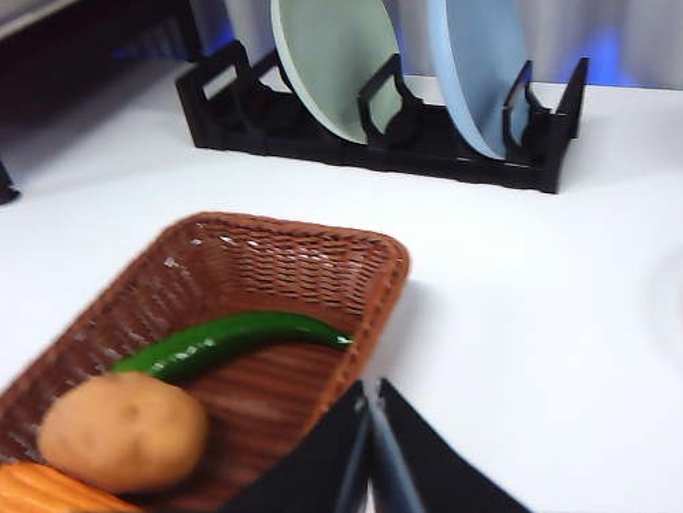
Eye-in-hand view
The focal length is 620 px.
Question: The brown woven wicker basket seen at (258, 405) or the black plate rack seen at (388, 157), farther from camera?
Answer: The black plate rack, by depth.

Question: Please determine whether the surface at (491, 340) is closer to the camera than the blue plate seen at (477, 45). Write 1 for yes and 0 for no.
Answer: 1

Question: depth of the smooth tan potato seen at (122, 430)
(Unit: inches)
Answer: 12.9 inches.

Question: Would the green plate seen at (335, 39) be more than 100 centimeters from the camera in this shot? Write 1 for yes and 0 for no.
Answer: 0

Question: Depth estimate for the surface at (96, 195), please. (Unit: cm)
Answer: About 66.7 centimeters.

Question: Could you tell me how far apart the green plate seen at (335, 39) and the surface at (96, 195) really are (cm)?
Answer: Roughly 29.8 centimeters in a straight line.

